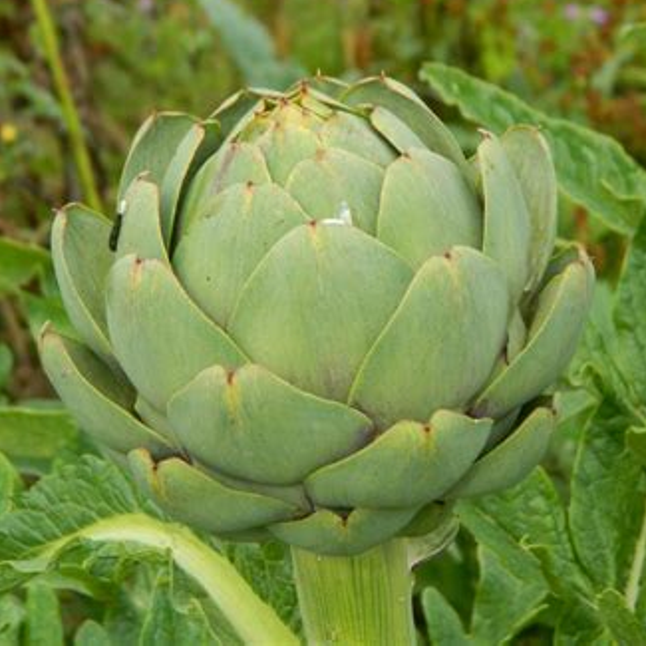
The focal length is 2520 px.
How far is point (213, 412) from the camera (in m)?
0.492
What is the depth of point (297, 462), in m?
0.495
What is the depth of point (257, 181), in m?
0.502
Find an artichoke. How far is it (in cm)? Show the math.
Location: (319, 315)
Edge pixels: (40, 342), (589, 287)
Size in the image = √((589 − 40)² + (342 − 287)²) = 552 px
Actual size ≈ 11.0 cm
Distance = focal length × actual size / size in the image = 2520 × 11.0 / 552 = 50.2 cm
